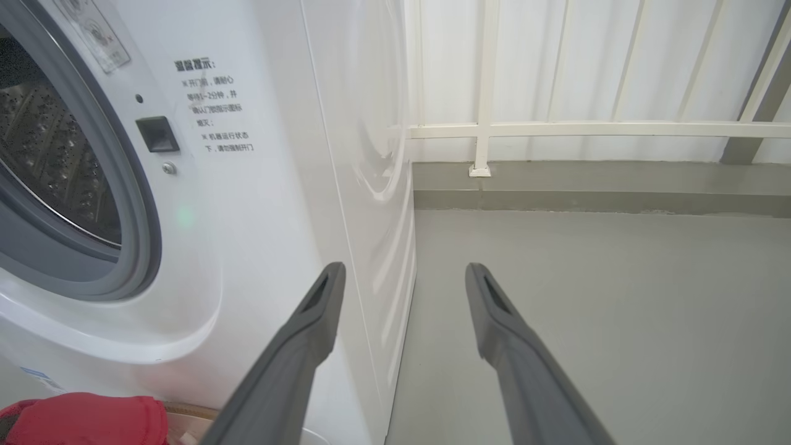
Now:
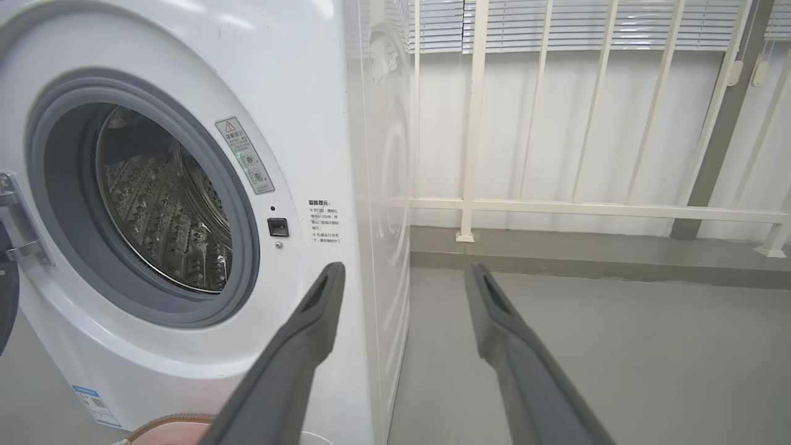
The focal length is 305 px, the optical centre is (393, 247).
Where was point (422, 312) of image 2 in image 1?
[431, 260]
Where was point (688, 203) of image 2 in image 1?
[754, 116]
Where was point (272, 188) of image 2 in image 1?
[126, 56]
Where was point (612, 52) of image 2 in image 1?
out of view
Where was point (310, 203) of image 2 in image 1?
[179, 67]
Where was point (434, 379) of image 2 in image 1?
[446, 339]
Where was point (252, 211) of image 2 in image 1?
[112, 109]
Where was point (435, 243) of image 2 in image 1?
[445, 181]
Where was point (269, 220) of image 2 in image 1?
[140, 122]
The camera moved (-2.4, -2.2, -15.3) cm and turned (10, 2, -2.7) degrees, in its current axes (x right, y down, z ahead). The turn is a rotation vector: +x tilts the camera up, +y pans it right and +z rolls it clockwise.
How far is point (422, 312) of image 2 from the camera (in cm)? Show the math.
Match in image 1: (431, 260)
Lens distortion: small
Corrected for the turn = (431, 260) rotated by (-10, -2, 2.7) degrees = (419, 316)
Parallax in y = 316 - 312 = 4 px, too small to triangulate
Estimated depth ≈ 99.1 cm
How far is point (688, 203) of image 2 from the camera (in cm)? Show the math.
Match in image 1: (754, 116)
Lens distortion: too large to triangulate
Estimated depth ≈ 118.2 cm
